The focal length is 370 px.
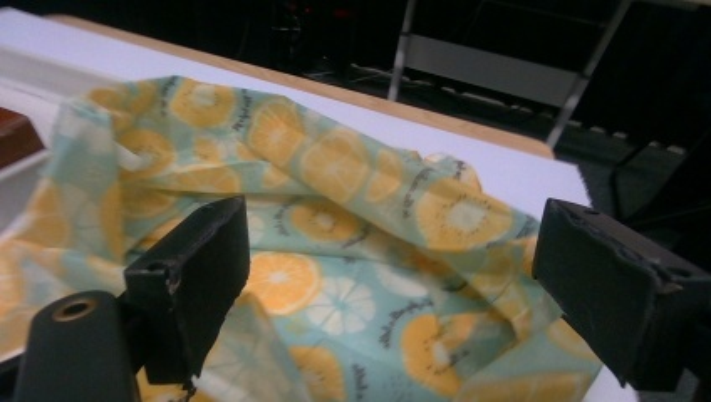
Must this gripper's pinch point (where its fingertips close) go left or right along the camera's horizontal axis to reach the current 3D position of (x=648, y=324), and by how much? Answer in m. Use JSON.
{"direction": "right", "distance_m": 0.042}

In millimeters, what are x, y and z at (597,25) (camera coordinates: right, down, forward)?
(1030, -741, 1532)

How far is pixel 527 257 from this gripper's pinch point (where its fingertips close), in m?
0.089

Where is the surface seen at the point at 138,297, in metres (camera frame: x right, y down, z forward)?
(-0.037, 0.017, 0.062)

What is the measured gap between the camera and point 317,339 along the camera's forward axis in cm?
20.0

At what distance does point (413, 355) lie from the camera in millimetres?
201

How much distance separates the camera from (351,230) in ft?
0.833

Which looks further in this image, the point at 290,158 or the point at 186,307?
the point at 290,158

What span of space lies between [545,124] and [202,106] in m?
2.013

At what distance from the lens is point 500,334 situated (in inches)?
8.01

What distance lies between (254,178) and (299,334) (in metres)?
0.112

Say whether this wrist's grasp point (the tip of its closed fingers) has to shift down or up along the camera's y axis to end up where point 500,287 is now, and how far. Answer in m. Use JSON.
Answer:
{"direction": "down", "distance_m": 0.037}

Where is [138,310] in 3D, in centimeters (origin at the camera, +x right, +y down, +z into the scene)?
(-3.8, 1.9, 6.3)

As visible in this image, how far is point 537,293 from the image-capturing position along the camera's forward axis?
0.551 ft

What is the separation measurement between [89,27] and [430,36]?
1418 millimetres

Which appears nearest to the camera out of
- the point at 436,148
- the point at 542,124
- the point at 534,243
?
the point at 534,243

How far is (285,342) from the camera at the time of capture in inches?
7.66

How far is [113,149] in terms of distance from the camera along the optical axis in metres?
0.193

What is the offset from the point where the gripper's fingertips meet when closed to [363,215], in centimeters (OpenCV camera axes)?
(-0.4, 0.2, 10.5)

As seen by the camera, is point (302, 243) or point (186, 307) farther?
point (302, 243)

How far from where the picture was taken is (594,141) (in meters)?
1.947

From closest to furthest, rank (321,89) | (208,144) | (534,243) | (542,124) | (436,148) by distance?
1. (534,243)
2. (208,144)
3. (436,148)
4. (321,89)
5. (542,124)

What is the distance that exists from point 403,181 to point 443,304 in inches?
3.24

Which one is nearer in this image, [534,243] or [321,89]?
[534,243]

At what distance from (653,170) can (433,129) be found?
1967mm

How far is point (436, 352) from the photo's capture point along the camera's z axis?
0.204 meters
